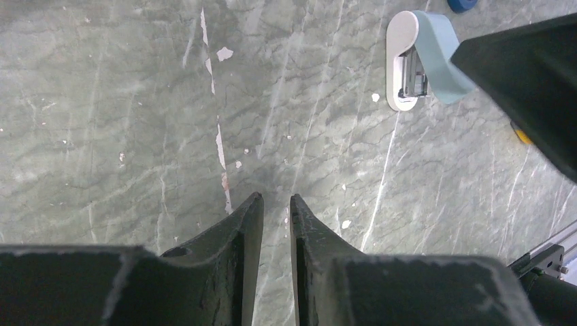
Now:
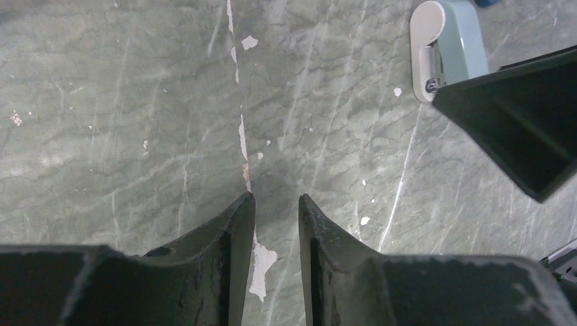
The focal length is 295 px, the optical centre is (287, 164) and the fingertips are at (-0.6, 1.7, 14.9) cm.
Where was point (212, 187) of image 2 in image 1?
[191, 196]
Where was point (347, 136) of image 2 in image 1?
[326, 142]
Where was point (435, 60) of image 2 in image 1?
[407, 69]
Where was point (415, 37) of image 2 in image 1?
[390, 44]
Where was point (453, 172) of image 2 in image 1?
[433, 173]
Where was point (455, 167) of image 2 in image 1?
[435, 169]
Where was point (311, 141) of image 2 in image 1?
[289, 148]
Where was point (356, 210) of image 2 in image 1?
[337, 215]
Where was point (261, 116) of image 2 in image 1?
[238, 125]
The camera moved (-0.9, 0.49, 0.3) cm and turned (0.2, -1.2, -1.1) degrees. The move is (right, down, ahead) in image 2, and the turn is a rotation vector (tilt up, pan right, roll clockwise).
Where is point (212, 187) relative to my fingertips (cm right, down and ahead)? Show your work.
In image 1: (191, 196)
Lens distortion: small
Without the rotation = (191, 196) rotated by (-0.2, 1.2, 1.1) degrees = (197, 195)
Shift in x = 197 - 212 = -15 px
Pixels from centre = 197 - 287 = -90 px
Depth = (focal length × move right - pixels from centre × move ahead) / shift = (295 × (-0.9) - (-90) × 0.3) / (-15) = (-265.5 - (-27)) / (-15) = -238.5 / (-15) = 15.9 cm
Right of the camera = (x - centre x) × depth / focal length = (212 - 287) × 15.9 / 295 = -4.0 cm
Down from the camera = (y - centre y) × depth / focal length = (187 - 164) × 15.9 / 295 = 1.2 cm
From the fingertips = (right, down, depth) - fingertips = (-4.0, 1.2, 15.9) - (-0.6, 1.7, 14.9) = (-3.4, -0.5, 1.0) cm
Between the fingers? maybe
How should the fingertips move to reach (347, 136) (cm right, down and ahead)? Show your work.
In image 1: (326, 142)
Lens distortion: small
Without the rotation = (326, 142) rotated by (-0.2, 1.2, 1.1) degrees = (333, 144)
Shift in x = 333 - 347 = -14 px
Pixels from centre = 333 - 287 = 46 px
Depth = (focal length × move right - pixels from centre × move ahead) / shift = (295 × (-0.9) - 46 × 0.3) / (-14) = (-265.5 - 13.8) / (-14) = -279.3 / (-14) = 19.9 cm
Right of the camera = (x - centre x) × depth / focal length = (347 - 287) × 19.9 / 295 = 4.0 cm
Down from the camera = (y - centre y) × depth / focal length = (136 - 164) × 19.9 / 295 = -1.9 cm
From the fingertips = (right, down, depth) - fingertips = (4.0, -1.9, 19.9) - (-0.6, 1.7, 14.9) = (4.6, -3.6, 5.0) cm
Between the fingers? no
